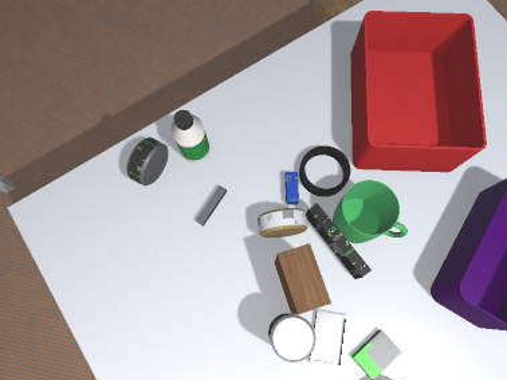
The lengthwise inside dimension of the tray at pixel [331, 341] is 7.7 centimetres.
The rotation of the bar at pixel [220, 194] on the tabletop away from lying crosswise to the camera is 57°.
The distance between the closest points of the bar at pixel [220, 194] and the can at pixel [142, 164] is 10.9 centimetres.
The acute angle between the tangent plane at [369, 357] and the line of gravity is 90°.
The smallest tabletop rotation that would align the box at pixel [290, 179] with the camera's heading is 1°.
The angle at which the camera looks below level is 73°.
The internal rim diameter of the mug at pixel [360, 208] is 9.0 centimetres.
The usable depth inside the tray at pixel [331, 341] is 0.8 centimetres.
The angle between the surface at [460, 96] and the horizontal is 90°.
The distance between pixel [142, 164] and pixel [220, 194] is 14.8 centimetres.
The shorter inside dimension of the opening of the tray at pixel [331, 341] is 4.6 centimetres.
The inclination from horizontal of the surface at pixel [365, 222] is 0°.
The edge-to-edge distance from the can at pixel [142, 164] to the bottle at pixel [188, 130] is 1.9 centimetres.
